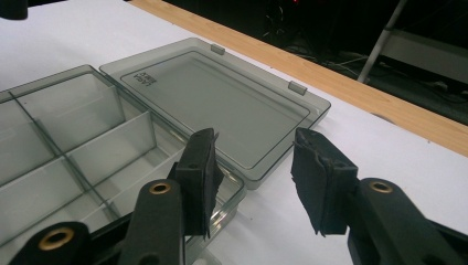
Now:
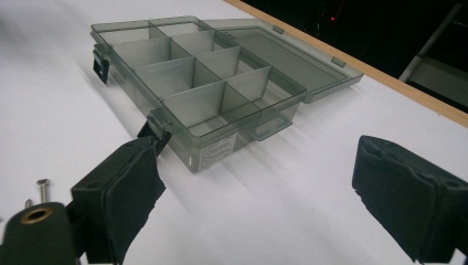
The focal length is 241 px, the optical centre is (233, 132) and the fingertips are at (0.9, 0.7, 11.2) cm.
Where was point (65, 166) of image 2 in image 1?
out of view
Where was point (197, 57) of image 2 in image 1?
[70, 156]
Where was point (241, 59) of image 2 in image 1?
[157, 124]
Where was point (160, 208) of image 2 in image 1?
out of view
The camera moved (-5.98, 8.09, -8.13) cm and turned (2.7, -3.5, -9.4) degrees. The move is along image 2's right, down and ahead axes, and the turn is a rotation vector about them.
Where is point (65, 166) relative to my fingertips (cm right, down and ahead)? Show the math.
Same point in image 1: out of view, so can't triangulate
Depth by eye: about 17.5 cm
Right of the camera = (x - centre x) * depth / focal length = (65 - 233) * 17.5 / 241 = -12.2 cm
Down from the camera = (y - centre y) * depth / focal length = (166 - 132) * 17.5 / 241 = 2.5 cm
From the fingertips = (right, down, depth) - fingertips = (-12.2, 2.5, 17.5) - (0.9, 0.7, 11.2) = (-13.1, 1.8, 6.3) cm
Between the fingers? no
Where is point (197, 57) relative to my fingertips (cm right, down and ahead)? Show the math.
Same point in image 1: (70, 156)
Lens distortion: small
With the camera's turn undone = (70, 156) rotated by (-2.7, 3.5, 9.4) degrees = (88, 141)
Parallax in x = 88 - 197 = -109 px
Pixels from centre = 88 - 233 = -145 px
Depth = (focal length * move right - pixels from centre * move ahead) / parallax = (241 * (-5.98) - (-145) * (-8.13)) / (-109) = (-1441.18 - 1178.85) / (-109) = -2620.03 / (-109) = 24.0 cm
Right of the camera = (x - centre x) * depth / focal length = (197 - 233) * 24.0 / 241 = -3.6 cm
Down from the camera = (y - centre y) * depth / focal length = (57 - 132) * 24.0 / 241 = -7.5 cm
From the fingertips = (right, down, depth) - fingertips = (-3.6, -7.5, 24.0) - (0.9, 0.7, 11.2) = (-4.5, -8.2, 12.8) cm
Between the fingers? no
